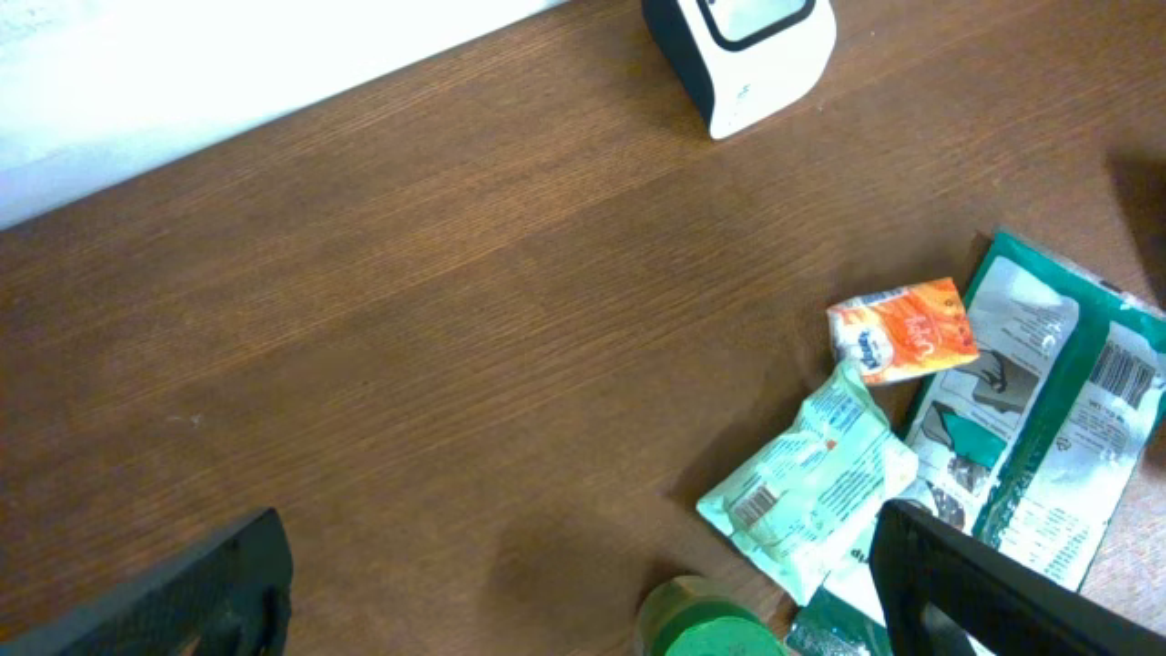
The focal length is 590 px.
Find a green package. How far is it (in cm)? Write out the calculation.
Pixel: (795, 503)
Edges: (747, 557), (885, 419)
Span in pixels = √((885 - 747)² + (557 - 419)²) = 195 px
Real span ≈ 11.2 cm
Distance from the camera = focal length · real span / span in pixels = 590 · 11.2 / 195 = 33.9 cm
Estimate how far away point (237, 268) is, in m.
0.387
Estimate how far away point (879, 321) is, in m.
0.366
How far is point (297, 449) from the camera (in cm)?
36.7
